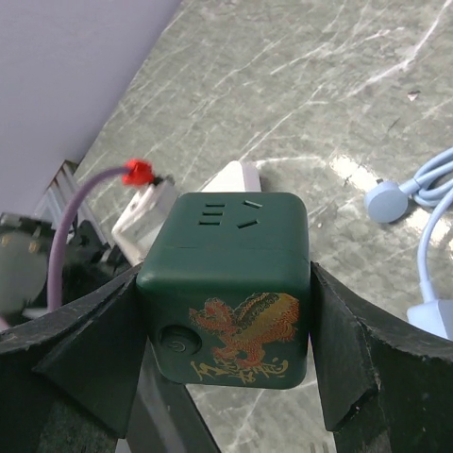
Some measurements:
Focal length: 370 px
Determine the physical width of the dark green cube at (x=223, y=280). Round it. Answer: Roughly 5 centimeters
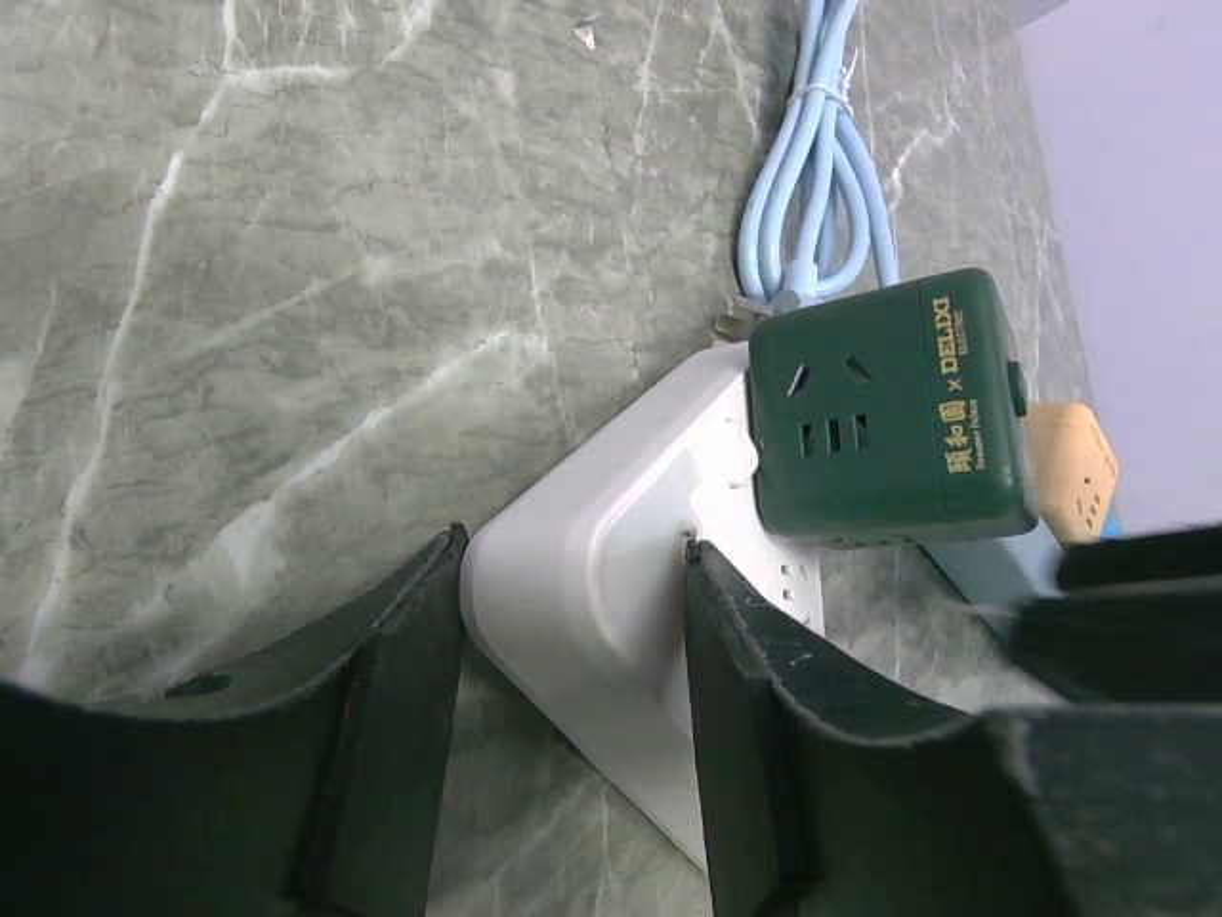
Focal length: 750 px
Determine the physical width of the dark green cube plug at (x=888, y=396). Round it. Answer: Roughly 6 centimeters
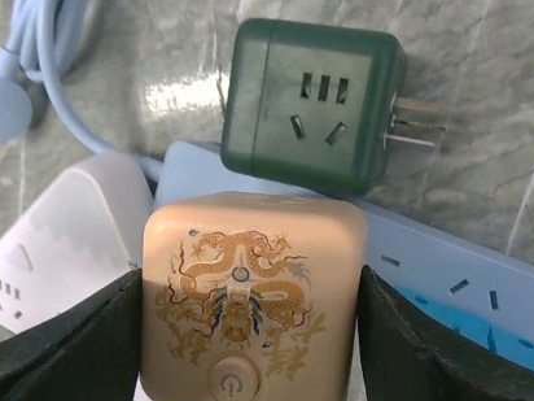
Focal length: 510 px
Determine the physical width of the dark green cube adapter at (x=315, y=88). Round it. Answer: Roughly 6 centimeters
